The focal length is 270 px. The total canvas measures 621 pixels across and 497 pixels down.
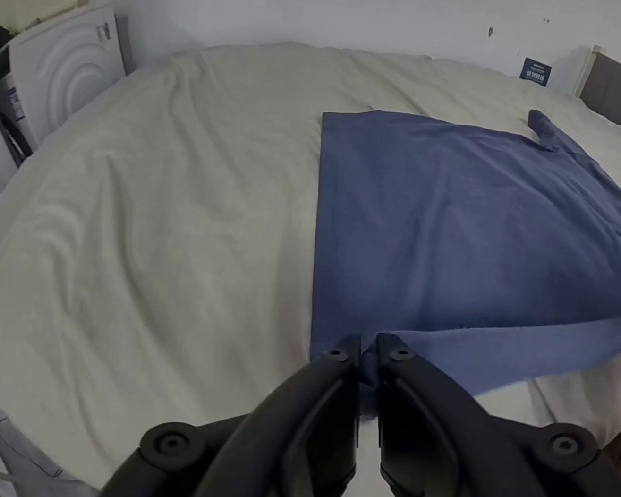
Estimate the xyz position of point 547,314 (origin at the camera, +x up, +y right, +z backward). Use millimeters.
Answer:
(-77, 234, -195)

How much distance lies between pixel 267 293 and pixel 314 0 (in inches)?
41.11

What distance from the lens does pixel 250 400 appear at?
18.5 centimetres

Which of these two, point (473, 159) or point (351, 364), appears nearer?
point (351, 364)

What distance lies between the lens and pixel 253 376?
7.70 inches

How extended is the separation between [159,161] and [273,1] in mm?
863

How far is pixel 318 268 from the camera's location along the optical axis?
0.25 meters

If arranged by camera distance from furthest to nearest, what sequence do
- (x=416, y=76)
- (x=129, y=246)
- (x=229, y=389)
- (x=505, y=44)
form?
(x=505, y=44) > (x=416, y=76) > (x=129, y=246) > (x=229, y=389)

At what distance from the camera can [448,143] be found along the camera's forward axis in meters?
0.36

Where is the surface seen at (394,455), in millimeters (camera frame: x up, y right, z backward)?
(-75, 25, -75)

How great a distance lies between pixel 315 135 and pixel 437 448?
38.9 cm

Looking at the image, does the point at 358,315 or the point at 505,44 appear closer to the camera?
the point at 358,315

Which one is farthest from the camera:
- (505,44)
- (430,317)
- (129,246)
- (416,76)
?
(505,44)

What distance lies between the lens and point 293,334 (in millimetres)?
213

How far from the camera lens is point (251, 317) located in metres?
0.22

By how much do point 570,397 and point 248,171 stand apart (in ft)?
1.44

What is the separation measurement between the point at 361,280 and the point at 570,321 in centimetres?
23.3

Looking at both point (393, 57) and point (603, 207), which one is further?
point (393, 57)

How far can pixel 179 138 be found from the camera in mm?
379

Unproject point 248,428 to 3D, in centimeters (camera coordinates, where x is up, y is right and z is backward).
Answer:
(-4.4, -1.7, -5.6)

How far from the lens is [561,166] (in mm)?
335

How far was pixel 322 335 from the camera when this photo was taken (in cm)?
21.1

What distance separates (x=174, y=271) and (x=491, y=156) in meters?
0.47
